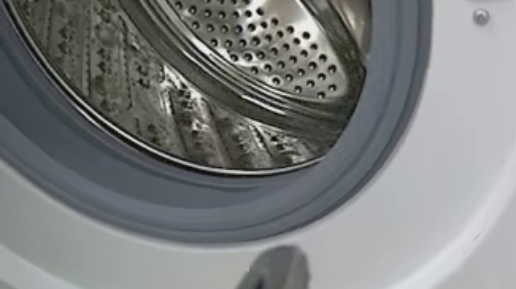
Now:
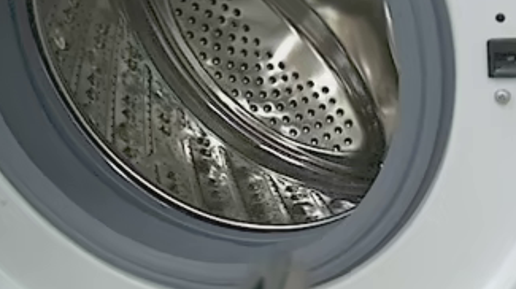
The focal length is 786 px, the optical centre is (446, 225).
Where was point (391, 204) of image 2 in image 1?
[371, 137]
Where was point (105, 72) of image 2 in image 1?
[77, 25]
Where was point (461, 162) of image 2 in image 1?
[441, 91]
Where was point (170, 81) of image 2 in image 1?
[146, 33]
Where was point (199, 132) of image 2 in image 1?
[179, 84]
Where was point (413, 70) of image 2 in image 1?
out of view
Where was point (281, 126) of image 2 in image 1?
[263, 75]
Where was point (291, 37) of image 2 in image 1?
out of view
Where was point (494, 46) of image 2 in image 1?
out of view
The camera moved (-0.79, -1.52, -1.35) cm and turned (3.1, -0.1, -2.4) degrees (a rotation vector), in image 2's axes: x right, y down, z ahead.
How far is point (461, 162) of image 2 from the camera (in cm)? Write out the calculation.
In image 1: (441, 91)
Lens distortion: small
Without the rotation = (441, 91) rotated by (-3.1, 0.1, 2.4) degrees = (447, 134)
Disparity in y = 134 - 162 = -28 px
Pixels from centre = 134 - 225 = -91 px
Depth = (focal length * move down - pixels from centre * move ahead) / disparity = (786 * (-1.52) - (-91) * (-1.35)) / (-28) = (-1194.72 - 122.85) / (-28) = -1317.57 / (-28) = 47.1 cm
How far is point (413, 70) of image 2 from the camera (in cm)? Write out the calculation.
In image 1: out of view, so can't triangulate
Estimated depth ≈ 44.8 cm
